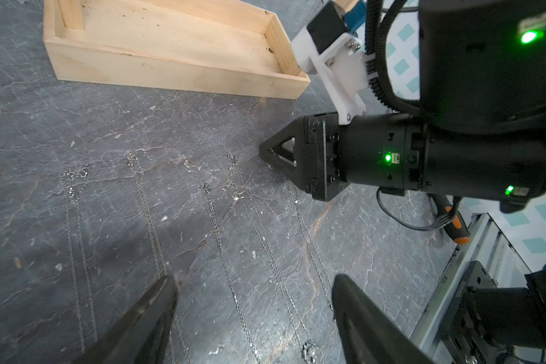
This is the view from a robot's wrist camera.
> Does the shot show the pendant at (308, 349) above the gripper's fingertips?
no
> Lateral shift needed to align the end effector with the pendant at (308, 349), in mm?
right: 52mm
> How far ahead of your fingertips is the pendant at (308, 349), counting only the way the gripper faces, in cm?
3.7cm
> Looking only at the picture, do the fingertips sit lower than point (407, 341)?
no
